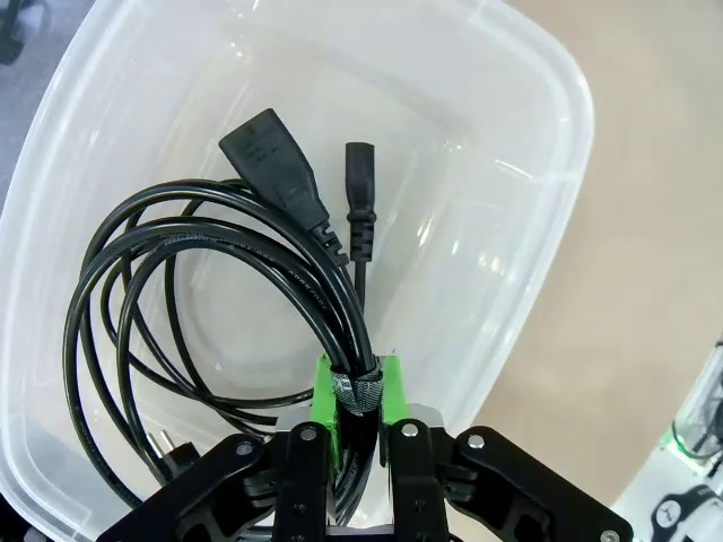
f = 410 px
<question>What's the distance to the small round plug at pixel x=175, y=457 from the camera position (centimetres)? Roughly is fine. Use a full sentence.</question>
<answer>The distance between the lens and the small round plug at pixel x=175, y=457 is 22 cm.</answer>
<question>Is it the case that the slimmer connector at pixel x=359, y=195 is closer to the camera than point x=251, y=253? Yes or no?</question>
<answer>no</answer>
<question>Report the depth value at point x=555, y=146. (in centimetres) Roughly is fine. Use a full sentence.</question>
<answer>Looking through the camera, point x=555, y=146 is about 15 cm away.</answer>
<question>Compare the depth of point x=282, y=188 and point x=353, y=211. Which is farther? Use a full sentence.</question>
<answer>Comparing point x=282, y=188 with point x=353, y=211, the object at greater depth is point x=353, y=211.</answer>
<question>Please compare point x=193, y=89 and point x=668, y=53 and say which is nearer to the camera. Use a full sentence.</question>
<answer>Between point x=193, y=89 and point x=668, y=53, the one closer to the camera is point x=193, y=89.</answer>
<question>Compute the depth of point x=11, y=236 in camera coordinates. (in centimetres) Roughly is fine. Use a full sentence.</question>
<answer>The camera sees point x=11, y=236 at a depth of 13 cm.</answer>
